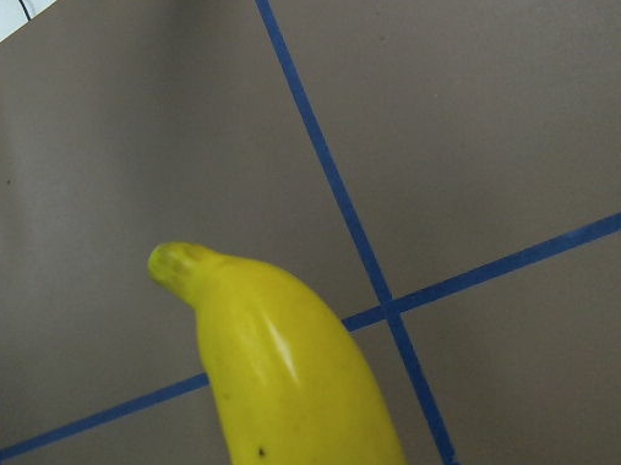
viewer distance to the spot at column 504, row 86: 38.4 centimetres
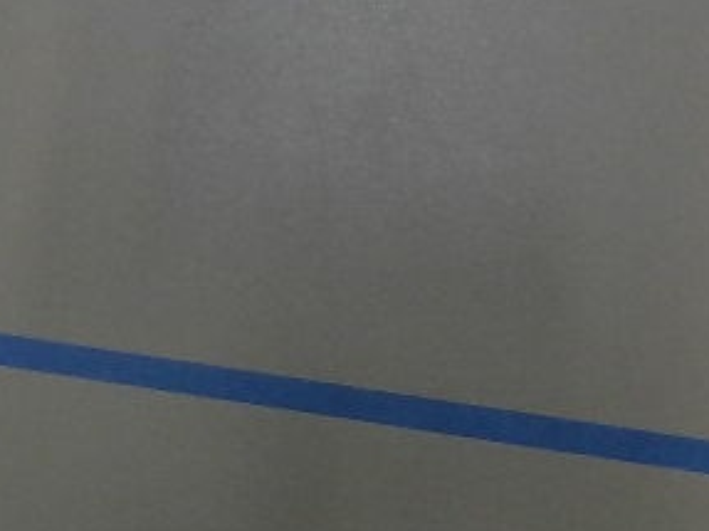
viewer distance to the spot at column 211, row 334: 36.1 centimetres
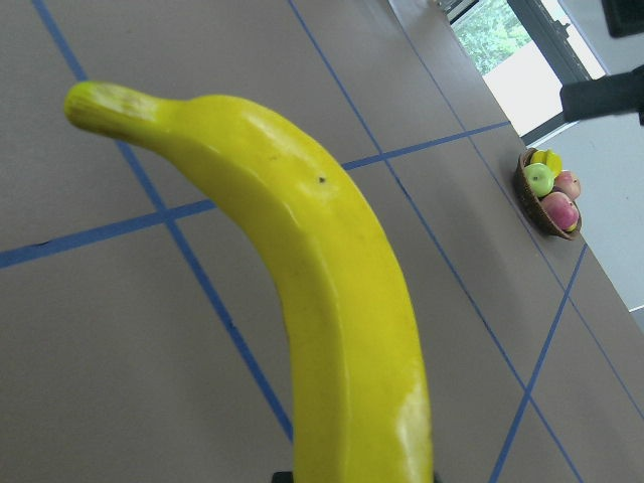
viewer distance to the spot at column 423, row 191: 72.1 centimetres
